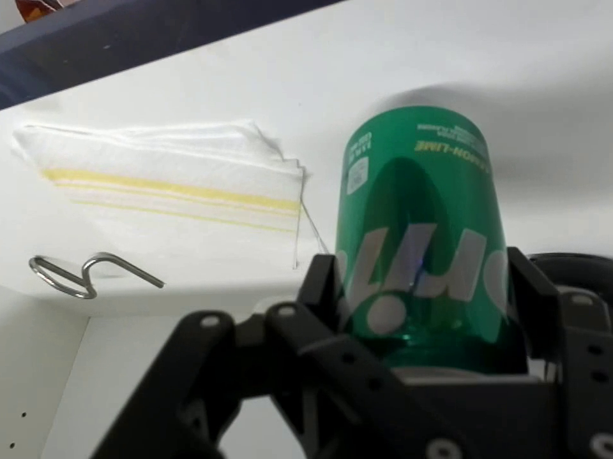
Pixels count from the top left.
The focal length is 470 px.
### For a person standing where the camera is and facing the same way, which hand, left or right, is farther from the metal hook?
right

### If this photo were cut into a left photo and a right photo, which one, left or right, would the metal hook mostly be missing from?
right

